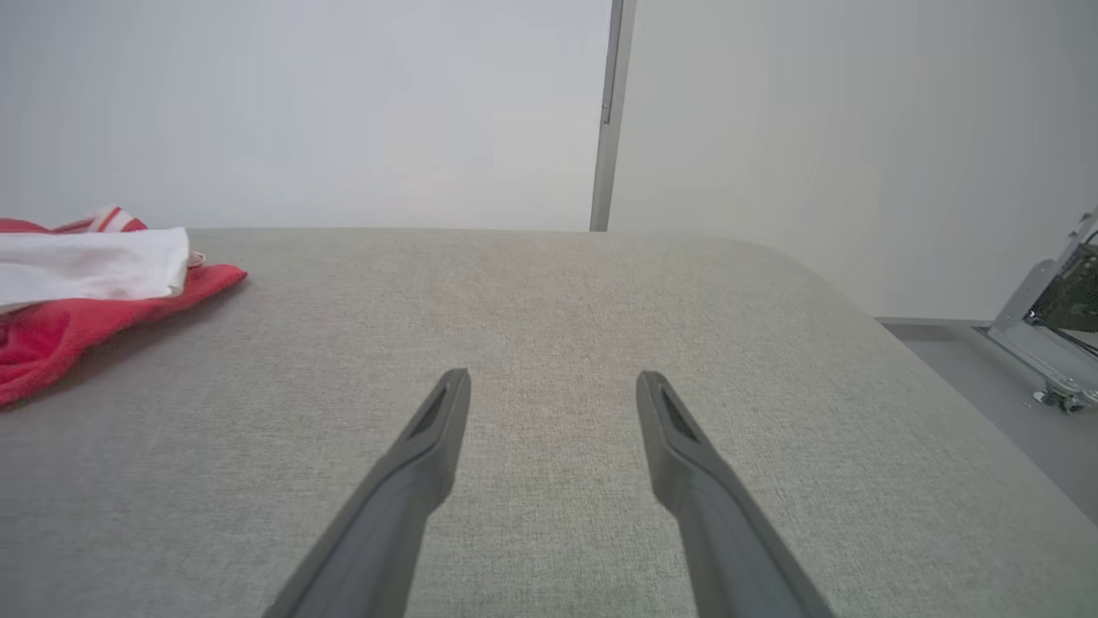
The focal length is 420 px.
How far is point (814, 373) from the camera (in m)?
0.293
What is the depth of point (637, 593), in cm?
17.6
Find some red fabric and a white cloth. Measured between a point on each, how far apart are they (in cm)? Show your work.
Red fabric: at (89, 323), depth: about 22.8 cm
White cloth: at (112, 264), depth: about 24.7 cm
Gap in the image plane: about 3.7 cm
Depth gap = 24.7 - 22.8 = 1.9 cm
Distance = sqrt(gap in the image plane^2 + depth gap^2) = sqrt(3.7^2 + 1.9^2) = 4.2 cm
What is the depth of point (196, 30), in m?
0.524
